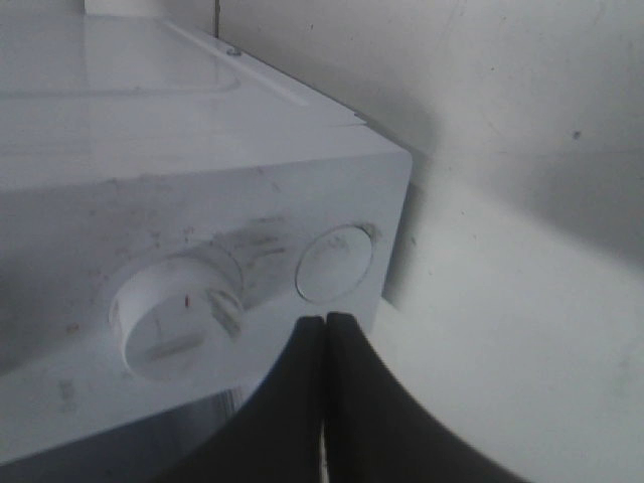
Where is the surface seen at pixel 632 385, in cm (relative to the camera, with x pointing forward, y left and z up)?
(14.7, -9.0, -4.7)

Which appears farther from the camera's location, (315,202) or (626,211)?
(315,202)

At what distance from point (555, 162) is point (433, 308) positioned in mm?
83

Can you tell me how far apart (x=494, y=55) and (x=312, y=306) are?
113 millimetres

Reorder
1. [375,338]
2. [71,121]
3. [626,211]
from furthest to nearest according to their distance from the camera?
[375,338]
[71,121]
[626,211]

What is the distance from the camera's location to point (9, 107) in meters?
0.170

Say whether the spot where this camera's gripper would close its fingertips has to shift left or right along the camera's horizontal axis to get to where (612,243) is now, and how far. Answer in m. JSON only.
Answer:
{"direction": "right", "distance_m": 0.084}

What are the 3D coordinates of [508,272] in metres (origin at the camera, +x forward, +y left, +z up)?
(0.180, -0.066, -0.018)

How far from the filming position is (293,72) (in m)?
0.297

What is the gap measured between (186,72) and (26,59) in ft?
0.228

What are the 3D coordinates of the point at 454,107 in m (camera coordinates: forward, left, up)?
(0.193, -0.051, 0.044)

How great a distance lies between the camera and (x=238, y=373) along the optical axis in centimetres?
19.5

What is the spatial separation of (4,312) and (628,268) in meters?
0.172

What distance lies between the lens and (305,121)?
0.674 ft

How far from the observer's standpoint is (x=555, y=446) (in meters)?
0.171

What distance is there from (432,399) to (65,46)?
0.251m

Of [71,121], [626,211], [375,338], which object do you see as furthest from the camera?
[375,338]

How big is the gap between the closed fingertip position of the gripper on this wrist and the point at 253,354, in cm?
8.0

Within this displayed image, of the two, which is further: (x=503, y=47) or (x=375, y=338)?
(x=375, y=338)

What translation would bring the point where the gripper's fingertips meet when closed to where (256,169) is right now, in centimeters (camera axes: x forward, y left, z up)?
(3.8, 2.1, 4.8)

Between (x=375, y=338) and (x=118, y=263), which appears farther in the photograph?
(x=375, y=338)

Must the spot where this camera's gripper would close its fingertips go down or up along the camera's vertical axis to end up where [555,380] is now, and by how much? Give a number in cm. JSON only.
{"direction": "down", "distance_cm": 2.1}

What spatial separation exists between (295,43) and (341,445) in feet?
0.839

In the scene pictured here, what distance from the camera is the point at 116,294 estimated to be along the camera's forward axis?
15.1 cm

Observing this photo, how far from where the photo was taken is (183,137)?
0.557ft

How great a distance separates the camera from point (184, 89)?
8.84 inches

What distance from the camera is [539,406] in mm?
174
